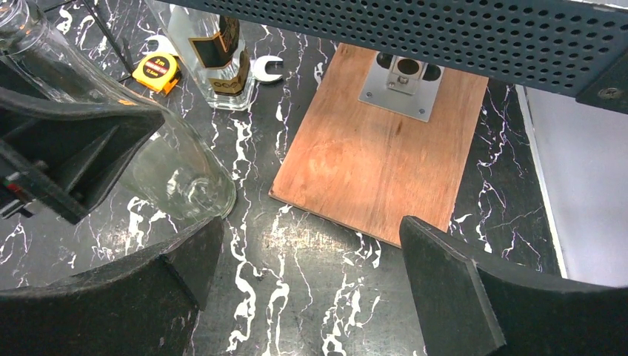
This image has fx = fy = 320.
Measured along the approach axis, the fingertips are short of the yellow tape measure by 33 cm.
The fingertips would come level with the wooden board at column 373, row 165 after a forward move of 20 cm.
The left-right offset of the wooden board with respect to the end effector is 8 cm right.
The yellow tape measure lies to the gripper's left.
